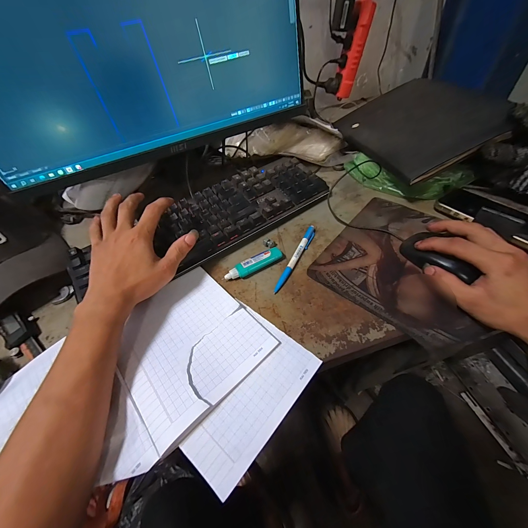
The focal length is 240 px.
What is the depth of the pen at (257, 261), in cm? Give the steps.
Edges: (225, 279), (281, 251)
Real size across the line of sight ≈ 9.3 cm
Size in pixels = √((281 - 225)² + (279 - 251)²) = 63 px
Depth = focal length · real size / size in pixels = 240 · 9.3 / 63 = 35.4 cm
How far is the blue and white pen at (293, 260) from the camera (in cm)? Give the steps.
Edges: (314, 226), (276, 294)
Real size across the line of sight ≈ 11.8 cm
Size in pixels = √((314 - 276)² + (294 - 226)²) = 78 px
Depth = focal length · real size / size in pixels = 240 · 11.8 / 78 = 36.3 cm
